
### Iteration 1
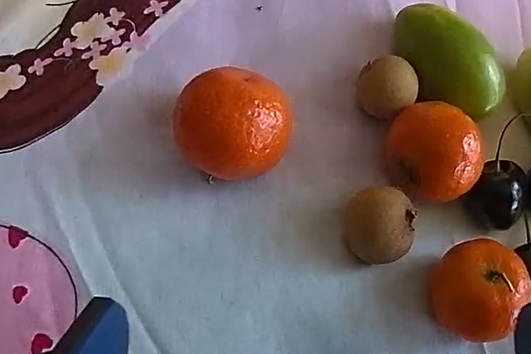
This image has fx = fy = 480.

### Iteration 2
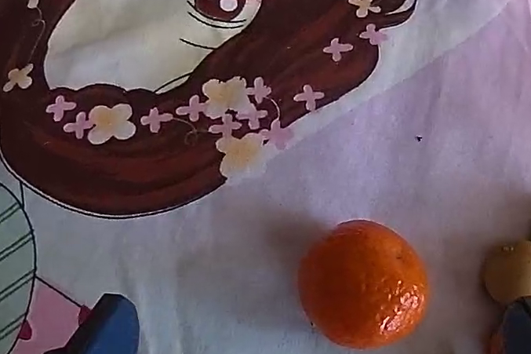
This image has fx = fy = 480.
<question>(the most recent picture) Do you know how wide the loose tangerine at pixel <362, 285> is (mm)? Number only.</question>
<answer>38</answer>
